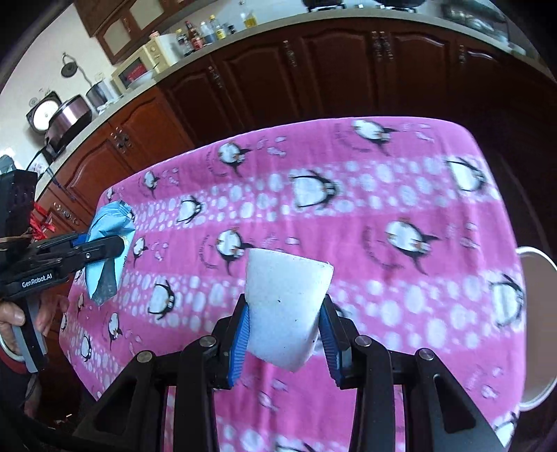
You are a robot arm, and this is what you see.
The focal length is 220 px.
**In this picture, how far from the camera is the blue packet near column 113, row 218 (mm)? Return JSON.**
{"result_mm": 138}

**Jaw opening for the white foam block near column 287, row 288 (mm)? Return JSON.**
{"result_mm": 37}

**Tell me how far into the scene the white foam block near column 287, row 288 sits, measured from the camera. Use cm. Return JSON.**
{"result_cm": 10.1}

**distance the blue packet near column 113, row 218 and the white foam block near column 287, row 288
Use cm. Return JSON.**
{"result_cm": 15.3}

